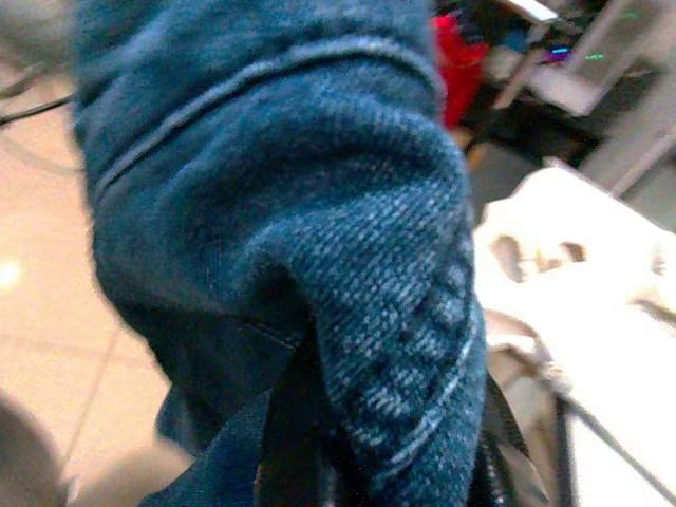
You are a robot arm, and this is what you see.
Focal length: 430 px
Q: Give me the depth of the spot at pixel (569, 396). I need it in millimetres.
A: 276 millimetres
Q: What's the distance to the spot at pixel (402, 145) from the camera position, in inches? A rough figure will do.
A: 2 inches
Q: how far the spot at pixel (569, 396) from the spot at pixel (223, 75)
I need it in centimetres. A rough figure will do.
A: 29 centimetres
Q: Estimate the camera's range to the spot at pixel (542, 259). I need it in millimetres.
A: 399 millimetres
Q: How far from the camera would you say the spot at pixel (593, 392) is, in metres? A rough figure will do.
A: 0.26 metres
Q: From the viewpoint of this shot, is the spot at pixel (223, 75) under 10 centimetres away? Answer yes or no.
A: yes
